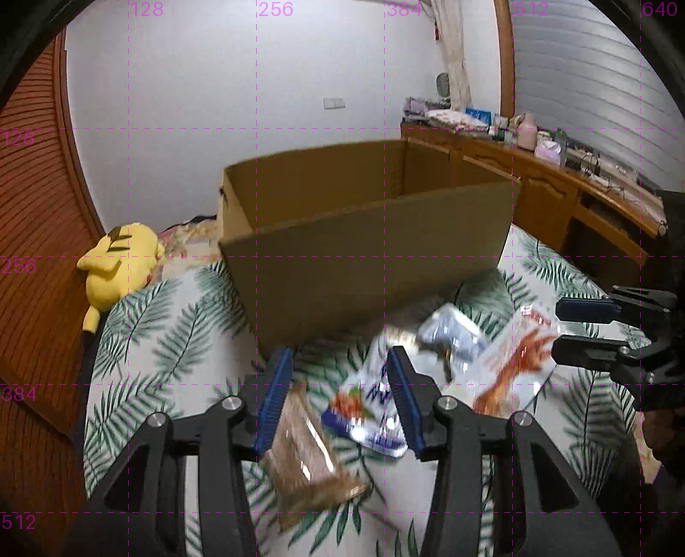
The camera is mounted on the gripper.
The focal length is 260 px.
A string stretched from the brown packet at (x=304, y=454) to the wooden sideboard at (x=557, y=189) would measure 147.9 cm.
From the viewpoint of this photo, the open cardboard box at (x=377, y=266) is 21.2 cm away.
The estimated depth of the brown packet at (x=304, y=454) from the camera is 14.3 cm.
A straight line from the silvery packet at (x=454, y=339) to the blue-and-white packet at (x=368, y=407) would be 9.6 cm long.
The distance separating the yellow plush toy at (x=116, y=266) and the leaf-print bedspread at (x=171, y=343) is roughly 62.0 cm.
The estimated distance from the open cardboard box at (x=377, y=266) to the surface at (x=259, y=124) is 181.4 cm.
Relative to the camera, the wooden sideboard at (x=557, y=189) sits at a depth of 92.0 cm.
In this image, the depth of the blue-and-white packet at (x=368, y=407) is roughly 17.7 cm.
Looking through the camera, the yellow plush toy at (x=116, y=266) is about 58.7 cm away.
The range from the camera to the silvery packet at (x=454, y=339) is 21.1 cm.
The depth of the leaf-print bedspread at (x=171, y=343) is 24.2 cm.
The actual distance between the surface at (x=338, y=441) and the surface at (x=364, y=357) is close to 8.0 cm.
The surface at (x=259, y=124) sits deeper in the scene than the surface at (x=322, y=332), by 129.2 cm.
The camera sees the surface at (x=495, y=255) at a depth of 28.9 cm.
